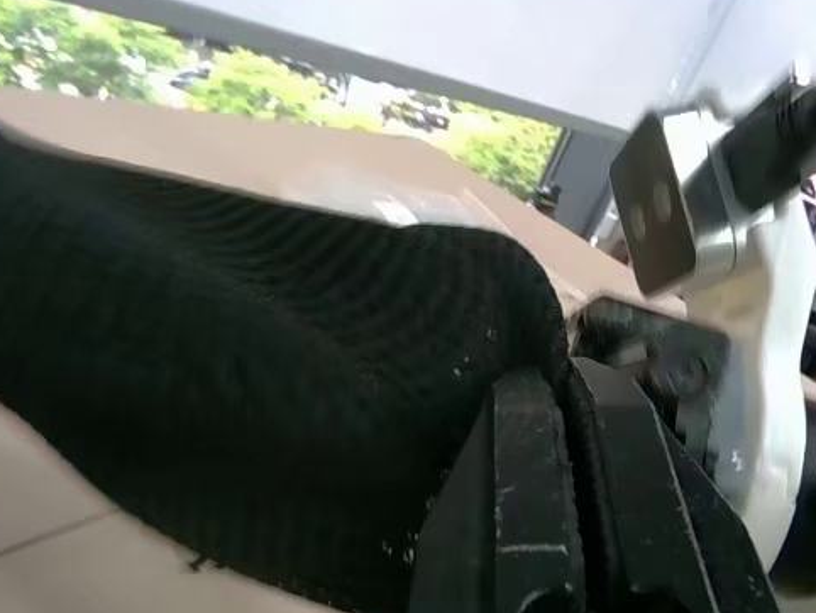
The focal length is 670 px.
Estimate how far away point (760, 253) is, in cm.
13.3
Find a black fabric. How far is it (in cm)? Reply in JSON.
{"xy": [259, 371], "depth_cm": 9.5}
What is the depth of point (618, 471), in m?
0.067
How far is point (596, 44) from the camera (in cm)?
106.9
